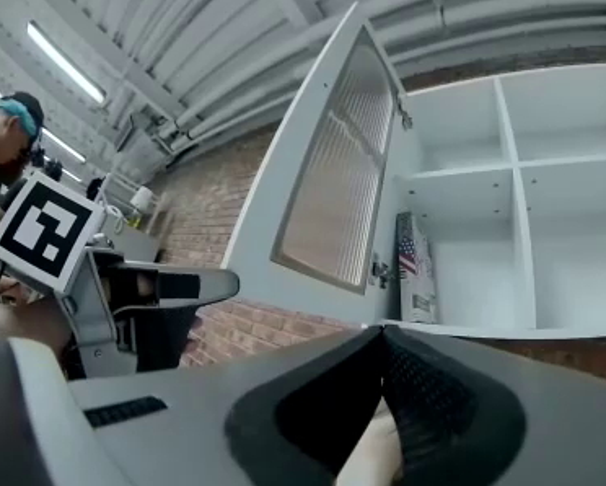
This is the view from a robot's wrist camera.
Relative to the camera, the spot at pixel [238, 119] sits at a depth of 1780 mm.
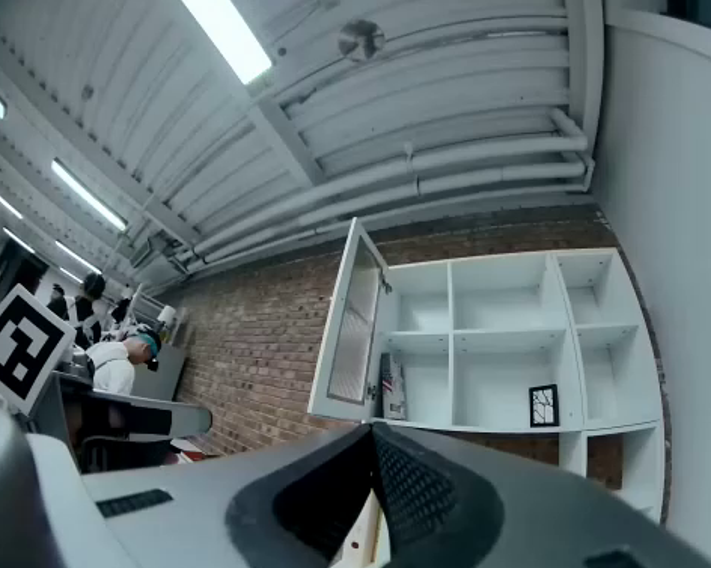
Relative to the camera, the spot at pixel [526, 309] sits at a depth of 838 mm.
